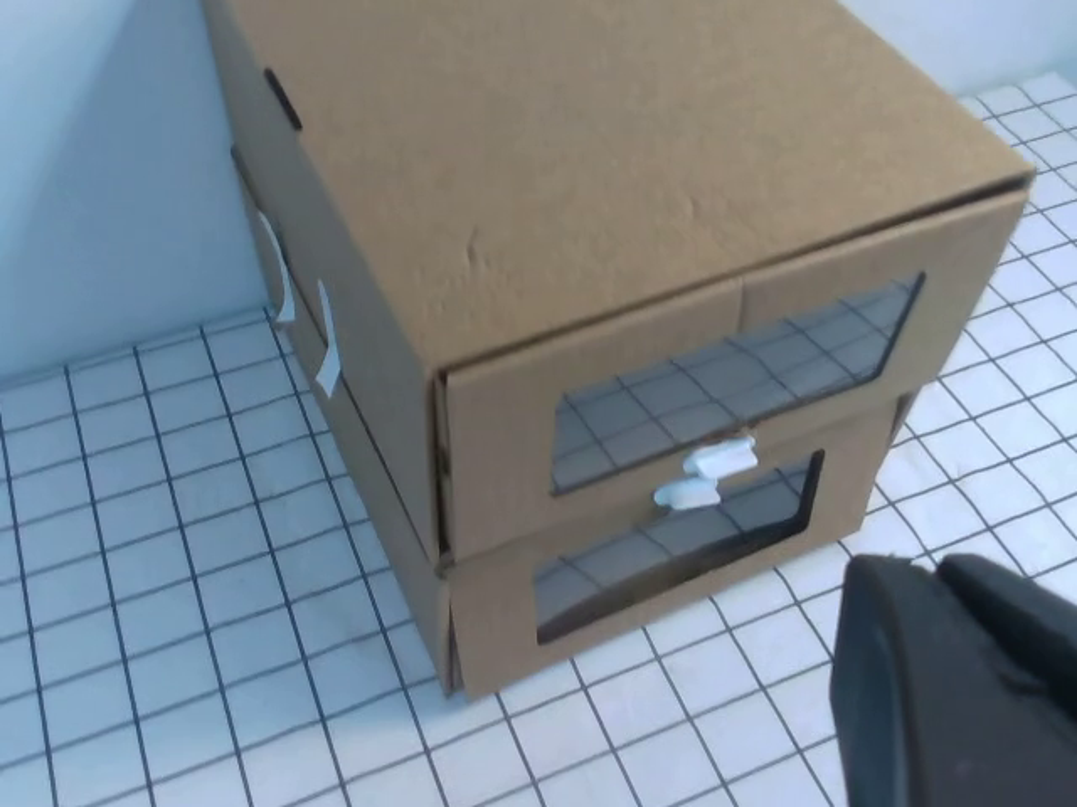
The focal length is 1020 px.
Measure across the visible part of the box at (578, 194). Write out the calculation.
Physical size ~ 33.3 cm
Edges: (301, 293), (918, 74)
Size in pixels = sqrt((918 - 301)**2 + (293 - 74)**2) = 655 px
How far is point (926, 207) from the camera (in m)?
0.42
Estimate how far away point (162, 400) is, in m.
0.72
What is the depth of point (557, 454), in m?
0.44
